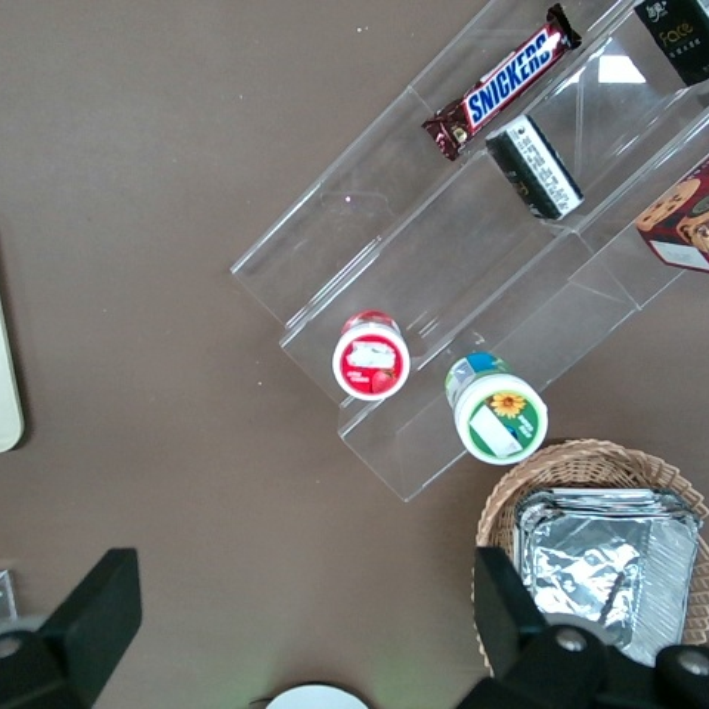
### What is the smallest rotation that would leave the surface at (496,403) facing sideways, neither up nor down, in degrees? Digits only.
84

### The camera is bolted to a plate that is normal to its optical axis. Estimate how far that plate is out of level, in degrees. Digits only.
14

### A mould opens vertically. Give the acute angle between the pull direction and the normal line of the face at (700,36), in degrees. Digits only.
84

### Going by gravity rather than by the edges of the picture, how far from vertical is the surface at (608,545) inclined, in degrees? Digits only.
85

